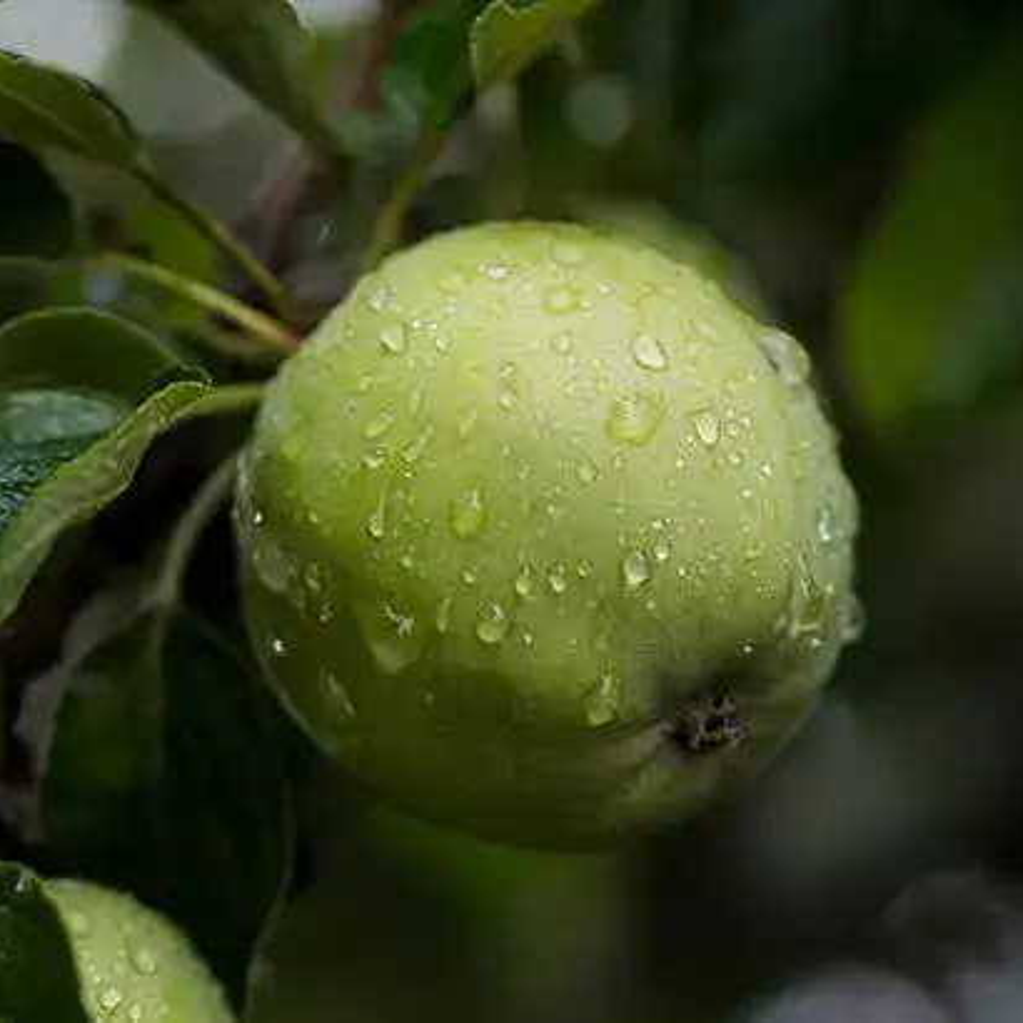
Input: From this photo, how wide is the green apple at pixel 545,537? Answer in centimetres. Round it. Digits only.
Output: 7
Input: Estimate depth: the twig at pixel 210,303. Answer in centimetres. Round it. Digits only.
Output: 43
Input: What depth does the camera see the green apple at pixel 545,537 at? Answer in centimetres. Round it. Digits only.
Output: 38
